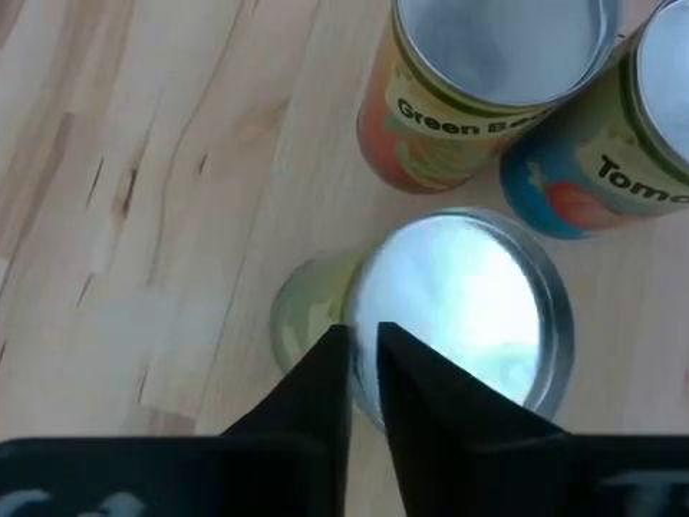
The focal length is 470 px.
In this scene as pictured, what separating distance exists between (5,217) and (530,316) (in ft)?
0.903

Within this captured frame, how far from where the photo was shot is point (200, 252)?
26.0 cm

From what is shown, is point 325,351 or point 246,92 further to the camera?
point 246,92

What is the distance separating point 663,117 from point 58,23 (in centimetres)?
31.2

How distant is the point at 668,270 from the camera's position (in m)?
0.287

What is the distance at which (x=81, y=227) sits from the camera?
0.837 feet

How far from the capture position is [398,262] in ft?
0.380

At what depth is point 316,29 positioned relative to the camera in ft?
0.936

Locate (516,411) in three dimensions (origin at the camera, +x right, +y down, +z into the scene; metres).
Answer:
(0.024, 0.021, 0.065)

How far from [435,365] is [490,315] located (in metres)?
0.044

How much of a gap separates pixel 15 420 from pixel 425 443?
260 millimetres

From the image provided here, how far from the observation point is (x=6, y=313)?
24.5 cm

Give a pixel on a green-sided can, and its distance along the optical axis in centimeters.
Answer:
[460,309], 11.9 centimeters

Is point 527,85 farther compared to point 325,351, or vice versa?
point 527,85

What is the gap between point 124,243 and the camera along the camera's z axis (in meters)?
0.257

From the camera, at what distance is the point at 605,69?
0.158 meters

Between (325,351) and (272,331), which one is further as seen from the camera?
(272,331)

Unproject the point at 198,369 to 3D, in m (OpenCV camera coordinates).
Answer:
(-0.081, 0.061, 0.252)
